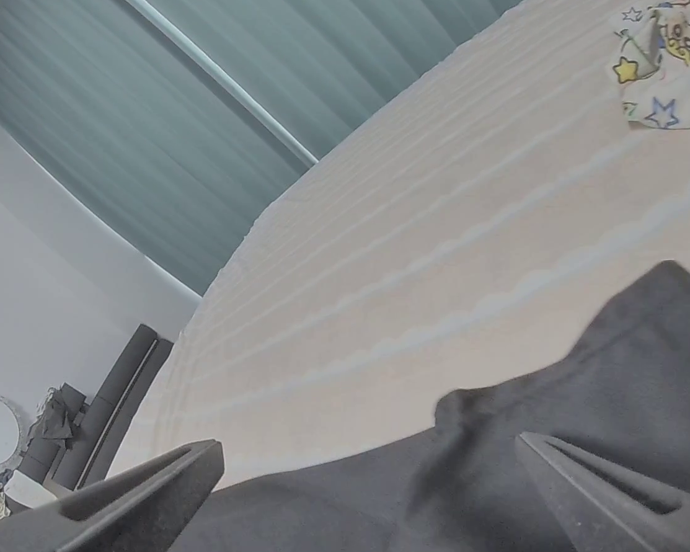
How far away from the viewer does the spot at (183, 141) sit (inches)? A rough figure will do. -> I'd estimate 63 in.
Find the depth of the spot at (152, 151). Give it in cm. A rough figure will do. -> 167 cm from the camera.
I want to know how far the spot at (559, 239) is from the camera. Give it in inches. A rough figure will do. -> Roughly 7 in.
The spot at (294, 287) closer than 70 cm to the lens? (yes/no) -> Yes
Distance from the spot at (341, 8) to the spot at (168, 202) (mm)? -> Approximately 1515 mm.
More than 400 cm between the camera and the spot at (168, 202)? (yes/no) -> No
